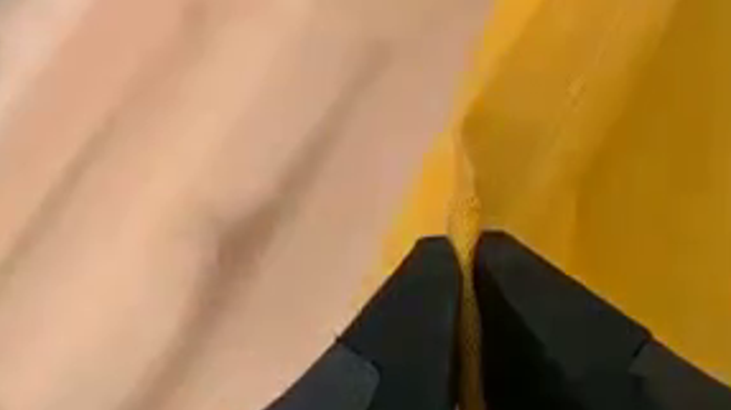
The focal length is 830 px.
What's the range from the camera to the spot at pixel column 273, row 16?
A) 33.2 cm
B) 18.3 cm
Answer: A
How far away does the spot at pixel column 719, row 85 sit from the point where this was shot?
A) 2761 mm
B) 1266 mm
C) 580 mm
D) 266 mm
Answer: D
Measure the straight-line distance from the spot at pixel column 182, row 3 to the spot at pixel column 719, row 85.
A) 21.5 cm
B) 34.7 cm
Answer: A
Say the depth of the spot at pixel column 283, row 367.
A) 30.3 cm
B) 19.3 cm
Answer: A
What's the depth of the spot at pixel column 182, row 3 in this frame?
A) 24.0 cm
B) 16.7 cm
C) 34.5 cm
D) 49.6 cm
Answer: C
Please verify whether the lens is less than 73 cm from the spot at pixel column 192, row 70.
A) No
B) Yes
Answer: B
